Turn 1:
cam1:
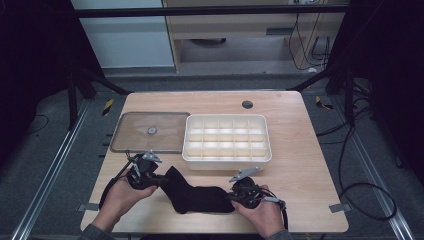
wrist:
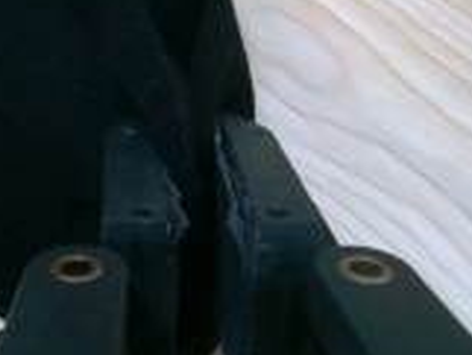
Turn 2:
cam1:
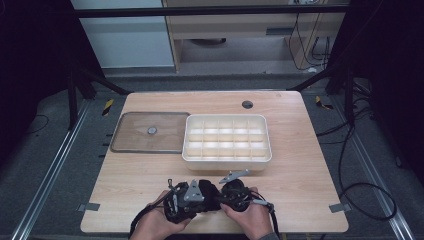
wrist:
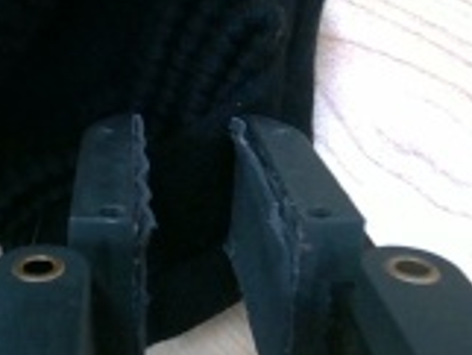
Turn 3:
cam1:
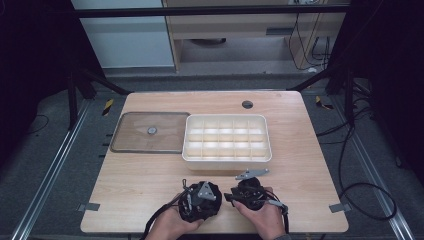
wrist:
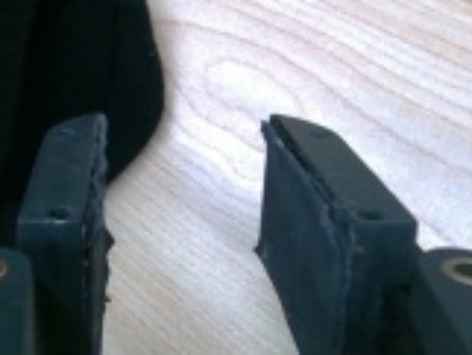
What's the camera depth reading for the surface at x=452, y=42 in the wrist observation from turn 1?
14 cm
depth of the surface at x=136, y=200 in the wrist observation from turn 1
8 cm
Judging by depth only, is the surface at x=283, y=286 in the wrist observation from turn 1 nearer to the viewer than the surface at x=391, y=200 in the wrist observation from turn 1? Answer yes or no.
yes
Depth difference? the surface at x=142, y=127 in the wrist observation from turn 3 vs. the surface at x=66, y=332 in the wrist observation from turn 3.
7 cm
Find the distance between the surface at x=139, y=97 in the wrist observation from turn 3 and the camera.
14 cm
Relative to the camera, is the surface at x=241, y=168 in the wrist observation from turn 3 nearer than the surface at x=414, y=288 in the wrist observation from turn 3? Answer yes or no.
no
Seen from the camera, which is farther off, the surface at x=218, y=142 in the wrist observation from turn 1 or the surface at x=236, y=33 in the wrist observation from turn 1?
the surface at x=236, y=33 in the wrist observation from turn 1
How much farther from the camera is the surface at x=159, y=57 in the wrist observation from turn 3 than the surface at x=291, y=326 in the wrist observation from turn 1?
7 cm
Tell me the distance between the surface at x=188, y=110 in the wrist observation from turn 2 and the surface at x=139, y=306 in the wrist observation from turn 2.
3 cm
